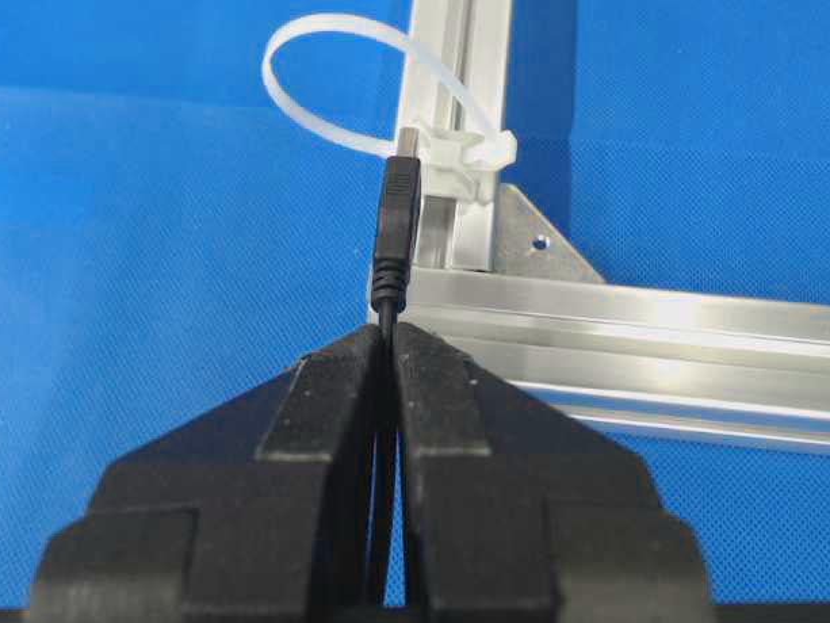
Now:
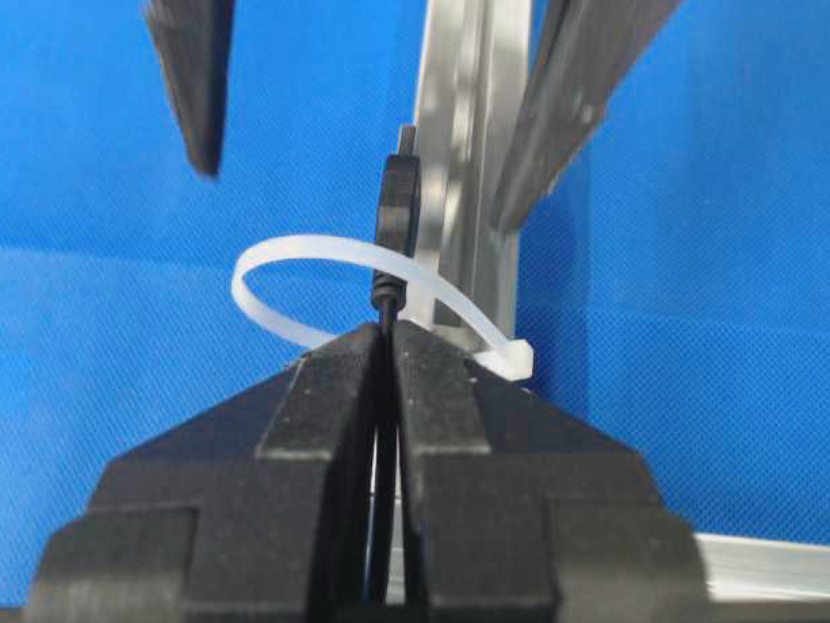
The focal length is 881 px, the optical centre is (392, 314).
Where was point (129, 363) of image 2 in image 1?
[167, 184]
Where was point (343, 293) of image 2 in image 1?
[354, 125]
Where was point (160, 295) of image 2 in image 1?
[193, 129]
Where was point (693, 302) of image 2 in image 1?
[664, 131]
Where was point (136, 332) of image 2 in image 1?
[172, 159]
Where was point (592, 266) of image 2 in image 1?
[575, 102]
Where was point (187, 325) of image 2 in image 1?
[217, 153]
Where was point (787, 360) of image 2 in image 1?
[746, 178]
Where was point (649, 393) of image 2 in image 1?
[623, 205]
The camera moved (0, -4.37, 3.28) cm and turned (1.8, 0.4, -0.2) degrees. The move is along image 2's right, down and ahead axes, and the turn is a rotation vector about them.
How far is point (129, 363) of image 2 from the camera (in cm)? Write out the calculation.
Same point in image 1: (167, 184)
Lens distortion: small
With the camera's turn undone = (167, 184) rotated by (-1.8, -0.4, 0.2) degrees = (162, 211)
Shift in y = 211 - 363 = -152 px
Pixels from centre = 211 - 314 = -103 px
Depth = (focal length × move down - pixels from centre × move ahead) / shift = (881 × (-4.37) - (-103) × 3.28) / (-152) = (-3849.97 - (-337.84)) / (-152) = -3512.13 / (-152) = 23.1 cm
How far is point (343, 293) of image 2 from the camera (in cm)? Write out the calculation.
Same point in image 1: (354, 125)
Lens distortion: small
With the camera's turn undone = (354, 125) rotated by (-1.8, -0.4, 0.2) degrees = (349, 154)
Shift in y = 154 - 293 = -139 px
Pixels from centre = 154 - 314 = -160 px
Depth = (focal length × move down - pixels from centre × move ahead) / shift = (881 × (-4.37) - (-160) × 3.28) / (-139) = (-3849.97 - (-524.8)) / (-139) = -3325.17 / (-139) = 23.9 cm
